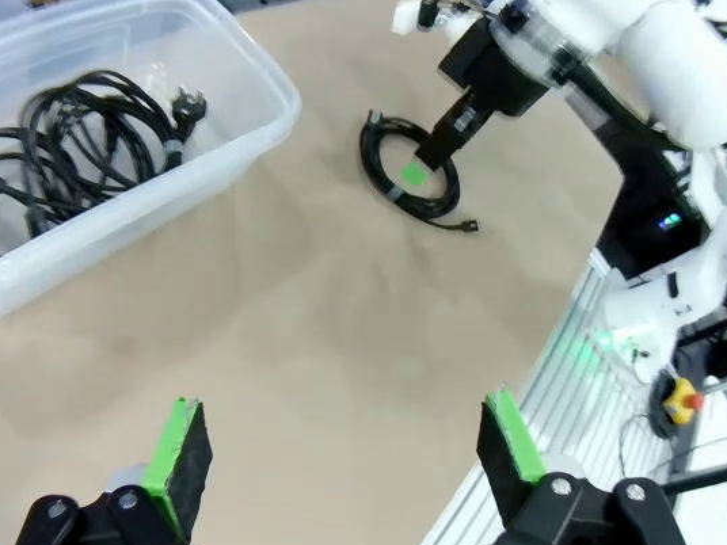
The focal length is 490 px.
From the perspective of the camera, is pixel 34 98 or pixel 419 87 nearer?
pixel 34 98

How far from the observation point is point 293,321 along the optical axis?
1.446ft

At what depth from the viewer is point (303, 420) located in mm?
407

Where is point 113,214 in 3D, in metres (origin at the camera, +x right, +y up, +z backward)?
(-0.160, 0.037, -0.285)

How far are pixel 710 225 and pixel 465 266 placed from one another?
1.669 meters

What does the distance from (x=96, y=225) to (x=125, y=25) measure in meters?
0.238

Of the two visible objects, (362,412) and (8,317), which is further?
(362,412)

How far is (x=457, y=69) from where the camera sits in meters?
0.417

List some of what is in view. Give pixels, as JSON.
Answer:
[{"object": "loose cable", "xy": [413, 179]}]

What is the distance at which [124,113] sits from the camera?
387mm

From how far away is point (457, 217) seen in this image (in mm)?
615

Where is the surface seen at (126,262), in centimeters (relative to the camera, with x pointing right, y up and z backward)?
(-20.0, 0.9, -38.3)

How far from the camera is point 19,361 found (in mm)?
306

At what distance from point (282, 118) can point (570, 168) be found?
647 mm

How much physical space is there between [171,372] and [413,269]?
0.932 ft

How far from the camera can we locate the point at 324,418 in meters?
0.417

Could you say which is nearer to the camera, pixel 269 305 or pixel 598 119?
pixel 269 305

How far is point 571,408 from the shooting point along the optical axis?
0.801 metres
